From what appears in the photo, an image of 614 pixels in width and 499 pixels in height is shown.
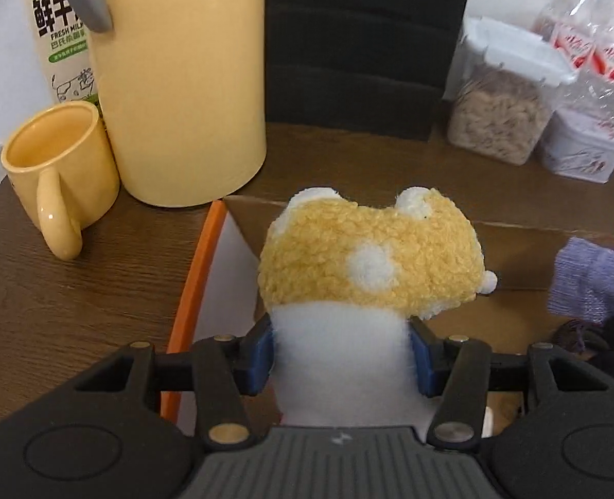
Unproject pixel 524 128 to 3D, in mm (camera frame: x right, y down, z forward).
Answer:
(219, -121, 331)

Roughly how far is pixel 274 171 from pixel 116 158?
14.2 cm

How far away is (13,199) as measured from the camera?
1.007 feet

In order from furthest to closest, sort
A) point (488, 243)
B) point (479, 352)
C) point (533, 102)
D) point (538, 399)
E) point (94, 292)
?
point (533, 102) → point (94, 292) → point (488, 243) → point (479, 352) → point (538, 399)

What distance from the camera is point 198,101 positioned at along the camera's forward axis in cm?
24.1

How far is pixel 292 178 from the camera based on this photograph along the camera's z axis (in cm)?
34.0

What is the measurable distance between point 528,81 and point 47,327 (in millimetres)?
455

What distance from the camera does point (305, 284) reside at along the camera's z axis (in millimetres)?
127

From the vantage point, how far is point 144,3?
0.18 m

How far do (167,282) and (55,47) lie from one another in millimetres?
257

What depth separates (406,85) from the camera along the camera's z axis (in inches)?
13.44

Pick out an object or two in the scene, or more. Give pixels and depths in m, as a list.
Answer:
- yellow mug (59, 171): 0.234 m
- plush toy (370, 263): 0.127 m
- milk carton (57, 22): 0.257 m
- yellow thermos jug (180, 54): 0.211 m
- open orange-edged cardboard box (190, 295): 0.175 m

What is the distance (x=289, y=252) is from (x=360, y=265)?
0.081 ft

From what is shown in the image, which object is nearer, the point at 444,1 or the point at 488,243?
the point at 488,243

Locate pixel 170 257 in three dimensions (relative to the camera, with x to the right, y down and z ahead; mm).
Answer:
(-102, 7, 275)

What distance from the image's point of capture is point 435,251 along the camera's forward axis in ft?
0.45

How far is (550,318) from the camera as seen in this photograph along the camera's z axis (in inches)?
9.81

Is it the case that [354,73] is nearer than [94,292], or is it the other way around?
[94,292]
